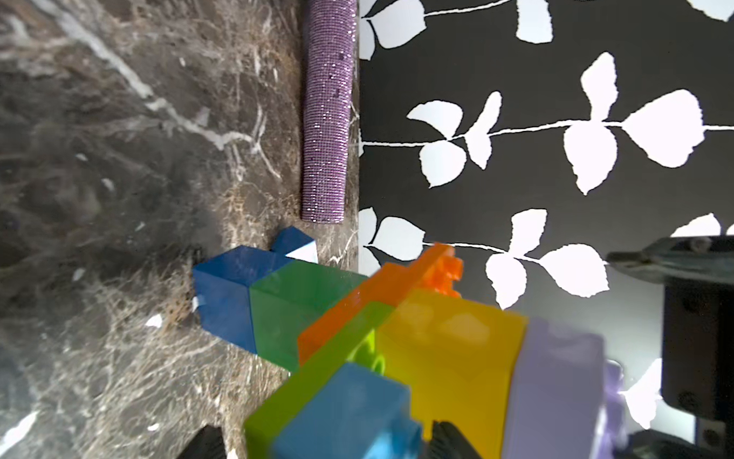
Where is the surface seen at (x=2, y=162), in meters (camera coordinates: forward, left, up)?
(0.081, 0.093, 0.016)

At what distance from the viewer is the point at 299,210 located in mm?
313

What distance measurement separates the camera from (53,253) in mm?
95

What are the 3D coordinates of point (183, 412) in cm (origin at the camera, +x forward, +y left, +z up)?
(15.6, 8.5, -7.9)

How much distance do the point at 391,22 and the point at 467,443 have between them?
697 mm

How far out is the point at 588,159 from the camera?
0.644 metres

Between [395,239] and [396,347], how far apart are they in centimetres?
58.3

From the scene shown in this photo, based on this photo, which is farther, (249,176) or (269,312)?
(249,176)

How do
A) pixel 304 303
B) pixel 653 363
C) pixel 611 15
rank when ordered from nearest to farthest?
1. pixel 304 303
2. pixel 611 15
3. pixel 653 363

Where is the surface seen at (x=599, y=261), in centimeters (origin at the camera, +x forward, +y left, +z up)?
(65.7, -37.9, -5.0)

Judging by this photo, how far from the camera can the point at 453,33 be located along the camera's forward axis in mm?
651

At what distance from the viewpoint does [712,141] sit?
0.619 metres

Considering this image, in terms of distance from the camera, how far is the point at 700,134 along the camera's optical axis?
620 mm

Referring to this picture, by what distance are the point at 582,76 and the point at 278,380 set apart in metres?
0.641

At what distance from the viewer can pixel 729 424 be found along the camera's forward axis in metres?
0.169

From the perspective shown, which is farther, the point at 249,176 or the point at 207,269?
the point at 249,176

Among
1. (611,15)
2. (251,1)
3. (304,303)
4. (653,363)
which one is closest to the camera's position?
(304,303)

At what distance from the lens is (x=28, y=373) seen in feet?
0.289

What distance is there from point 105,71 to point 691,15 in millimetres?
788

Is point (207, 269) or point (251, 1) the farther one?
point (251, 1)

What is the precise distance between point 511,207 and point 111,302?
0.648 m

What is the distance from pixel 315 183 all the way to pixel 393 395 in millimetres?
234

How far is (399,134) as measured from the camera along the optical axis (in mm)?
680
